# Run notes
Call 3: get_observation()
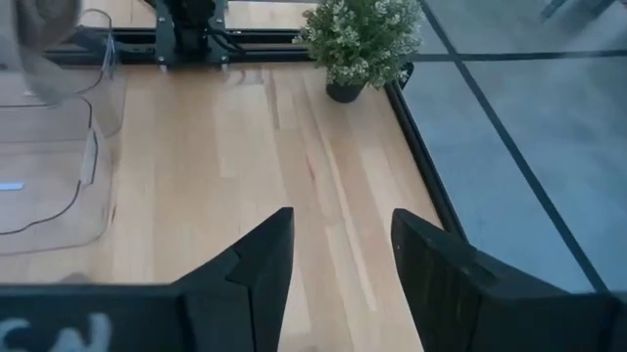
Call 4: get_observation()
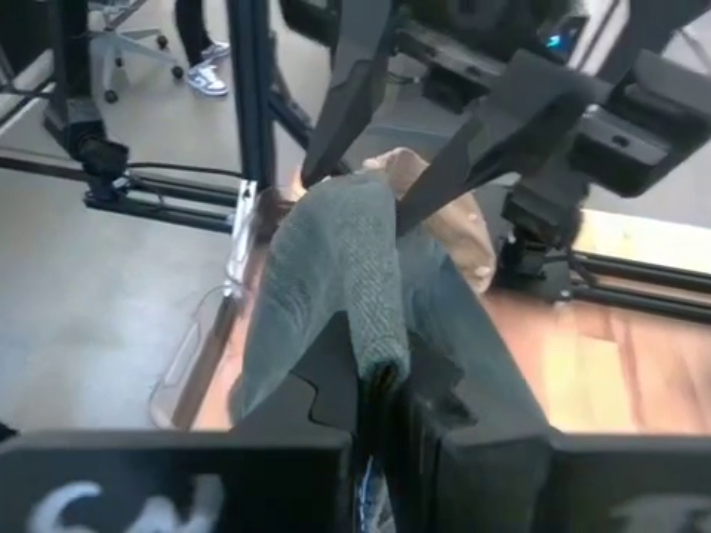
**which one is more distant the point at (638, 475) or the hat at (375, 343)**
hat at (375, 343)

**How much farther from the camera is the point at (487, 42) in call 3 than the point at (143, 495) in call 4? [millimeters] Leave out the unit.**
2319

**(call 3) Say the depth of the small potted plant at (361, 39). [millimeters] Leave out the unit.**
461

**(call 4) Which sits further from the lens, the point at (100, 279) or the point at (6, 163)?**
point at (6, 163)

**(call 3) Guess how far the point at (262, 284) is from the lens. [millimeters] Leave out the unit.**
69

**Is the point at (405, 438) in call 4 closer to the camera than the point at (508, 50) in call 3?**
Yep.

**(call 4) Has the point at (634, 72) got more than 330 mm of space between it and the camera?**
Nope.

